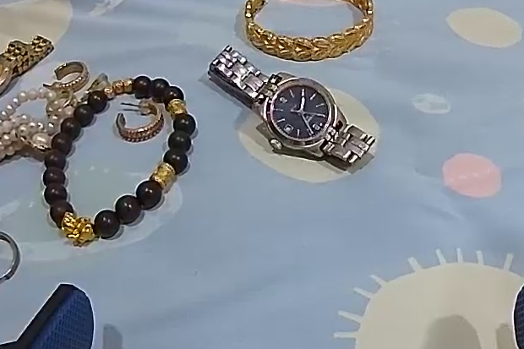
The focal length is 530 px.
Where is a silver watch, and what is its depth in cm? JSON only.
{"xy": [303, 120], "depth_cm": 17.4}
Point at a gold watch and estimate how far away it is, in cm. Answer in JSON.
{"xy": [17, 59], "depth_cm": 21.2}
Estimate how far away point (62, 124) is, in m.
0.182
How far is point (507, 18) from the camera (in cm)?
23.5
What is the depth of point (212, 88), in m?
0.200
